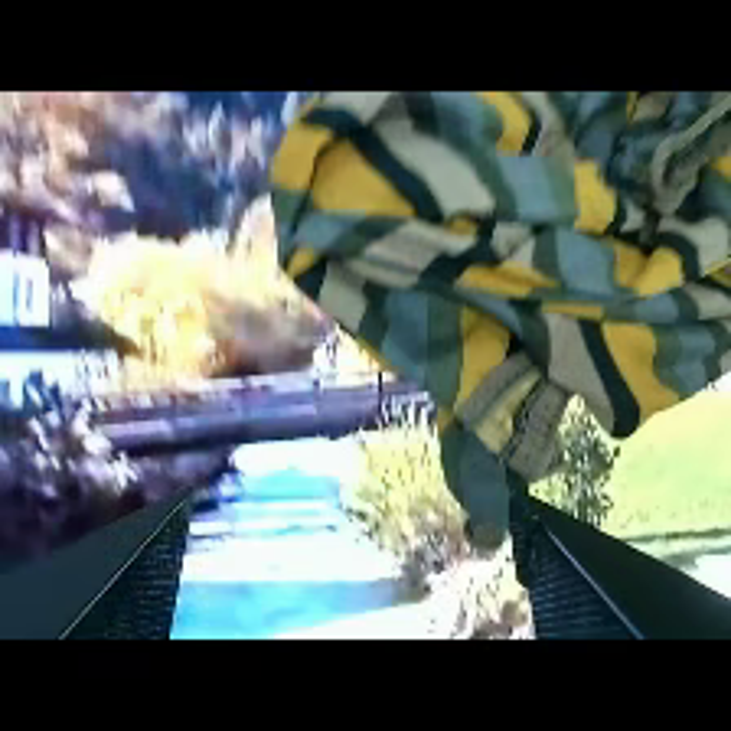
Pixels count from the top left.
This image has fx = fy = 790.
Query: Tell me the distance from the viewpoint to the spot at pixel (546, 487).
Result: ~401 mm
Query: How far is the spot at pixel (63, 239) away from the spot at pixel (272, 572)?
Result: ~185 mm
Query: Taking depth into account, what's the distance between the spot at pixel (331, 484) and the spot at pixel (262, 422)?
Result: ~45 mm
Query: The spot at pixel (331, 484) is how far from the camera?
Result: ~380 mm
Query: Is the gap between the camera and the spot at pixel (272, 572) smaller than 900 mm?
Result: Yep
